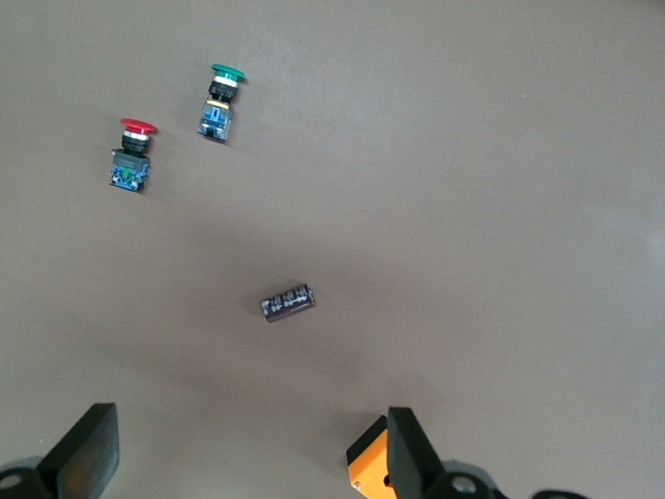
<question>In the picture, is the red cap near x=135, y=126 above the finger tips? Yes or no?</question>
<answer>Yes</answer>
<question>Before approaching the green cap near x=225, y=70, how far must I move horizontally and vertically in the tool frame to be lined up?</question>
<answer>2.1 inches left; 8.5 inches up</answer>
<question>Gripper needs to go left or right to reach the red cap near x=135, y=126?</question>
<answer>Left</answer>
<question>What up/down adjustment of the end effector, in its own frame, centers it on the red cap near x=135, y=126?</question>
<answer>6.2 inches up</answer>
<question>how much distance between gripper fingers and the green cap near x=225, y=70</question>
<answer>16.8 inches</answer>
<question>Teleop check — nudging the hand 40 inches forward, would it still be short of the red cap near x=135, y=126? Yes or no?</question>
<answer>No</answer>
